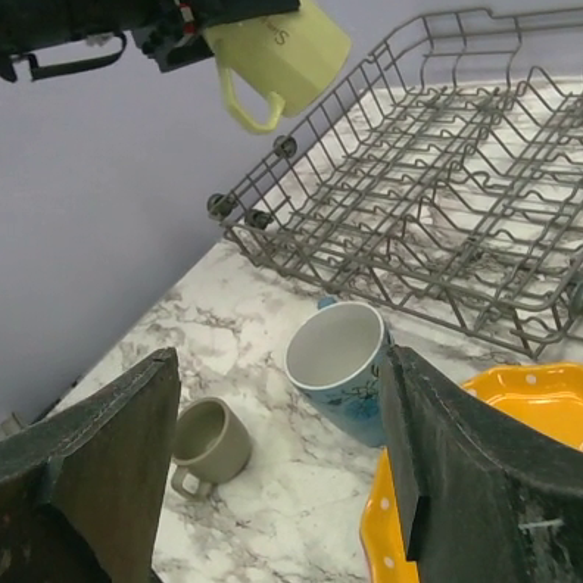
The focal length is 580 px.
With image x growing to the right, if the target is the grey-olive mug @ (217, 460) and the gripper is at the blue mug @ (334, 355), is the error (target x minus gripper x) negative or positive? negative
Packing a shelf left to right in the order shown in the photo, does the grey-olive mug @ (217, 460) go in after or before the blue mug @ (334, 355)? before
